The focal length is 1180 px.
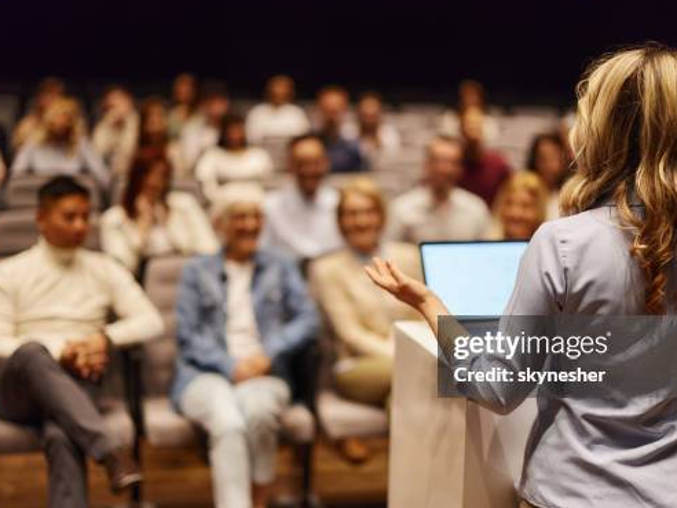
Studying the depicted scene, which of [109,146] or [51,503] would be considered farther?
[109,146]

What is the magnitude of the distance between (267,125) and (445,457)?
6775 mm

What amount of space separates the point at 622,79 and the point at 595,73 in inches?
2.1

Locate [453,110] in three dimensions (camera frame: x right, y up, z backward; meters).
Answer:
(1.04, 1.30, -10.70)

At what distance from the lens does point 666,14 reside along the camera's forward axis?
14.4 feet

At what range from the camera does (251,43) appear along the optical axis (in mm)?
12091

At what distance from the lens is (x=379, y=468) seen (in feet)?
13.8

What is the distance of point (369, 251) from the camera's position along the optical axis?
3.96 meters

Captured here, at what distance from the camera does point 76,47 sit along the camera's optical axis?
12.0 metres

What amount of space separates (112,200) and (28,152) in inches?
37.1

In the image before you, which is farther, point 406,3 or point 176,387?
point 406,3

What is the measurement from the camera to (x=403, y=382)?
8.16 feet

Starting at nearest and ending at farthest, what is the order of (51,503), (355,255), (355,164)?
1. (51,503)
2. (355,255)
3. (355,164)

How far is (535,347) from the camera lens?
168cm

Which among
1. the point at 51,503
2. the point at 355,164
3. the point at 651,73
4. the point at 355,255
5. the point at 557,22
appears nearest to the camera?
the point at 651,73

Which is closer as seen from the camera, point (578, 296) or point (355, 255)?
point (578, 296)

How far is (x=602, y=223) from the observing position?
1.64 metres

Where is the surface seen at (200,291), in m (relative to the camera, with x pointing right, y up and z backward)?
(-0.43, -0.12, -3.72)

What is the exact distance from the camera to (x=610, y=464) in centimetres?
168

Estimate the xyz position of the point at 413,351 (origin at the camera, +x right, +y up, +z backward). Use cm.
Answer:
(15, -20, -239)

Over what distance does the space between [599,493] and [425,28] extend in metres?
11.0

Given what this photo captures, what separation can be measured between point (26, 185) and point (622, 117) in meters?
4.46

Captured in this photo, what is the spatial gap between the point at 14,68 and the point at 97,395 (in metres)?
9.01
